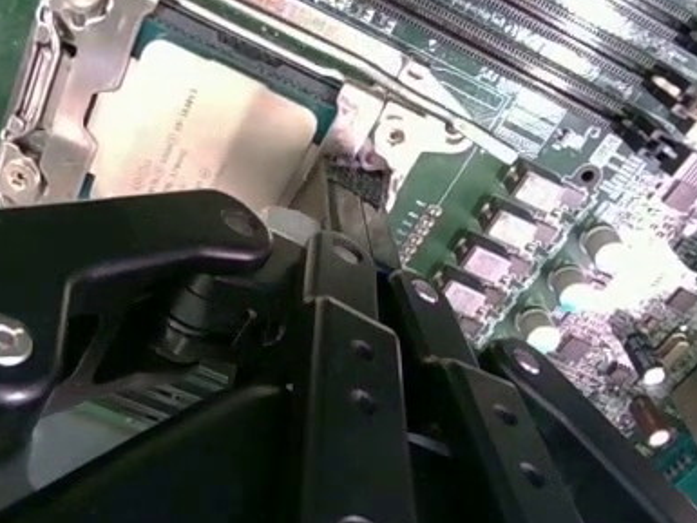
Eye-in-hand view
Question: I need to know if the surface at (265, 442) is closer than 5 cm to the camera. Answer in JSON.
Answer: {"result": false}

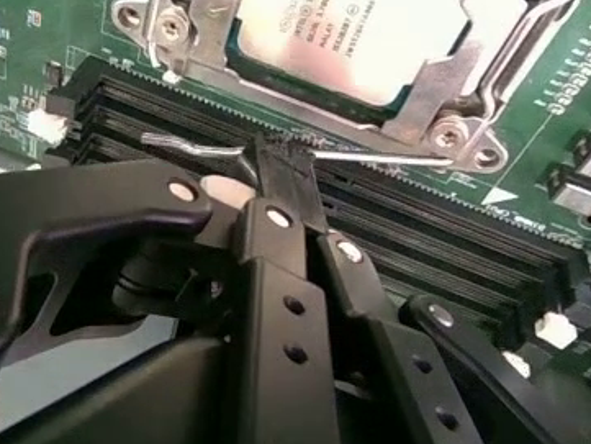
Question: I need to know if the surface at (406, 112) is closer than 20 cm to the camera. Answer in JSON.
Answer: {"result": true}

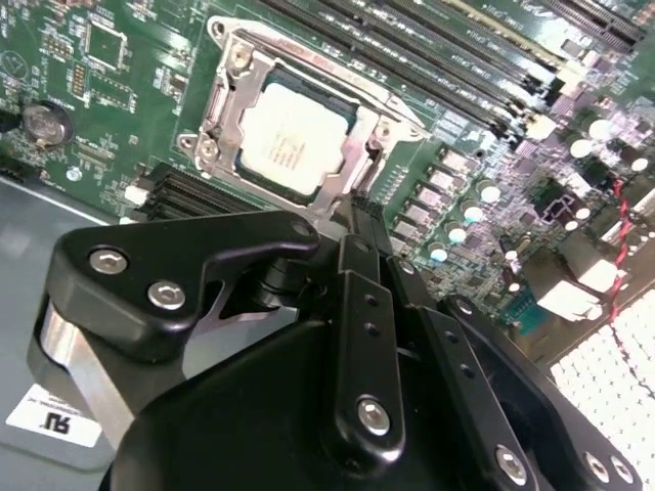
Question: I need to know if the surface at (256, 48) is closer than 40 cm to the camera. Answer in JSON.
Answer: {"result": true}

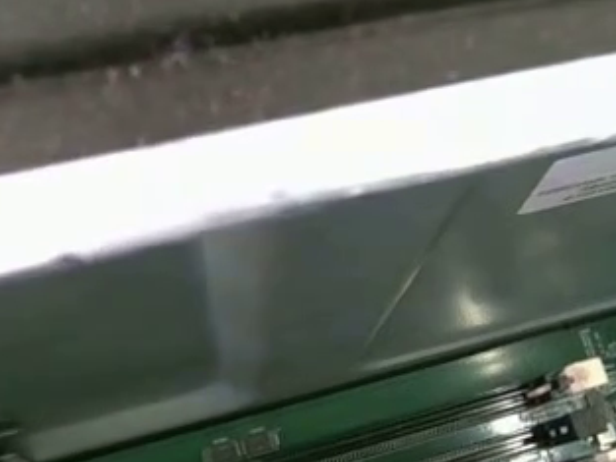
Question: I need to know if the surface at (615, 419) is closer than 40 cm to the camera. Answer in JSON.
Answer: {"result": true}

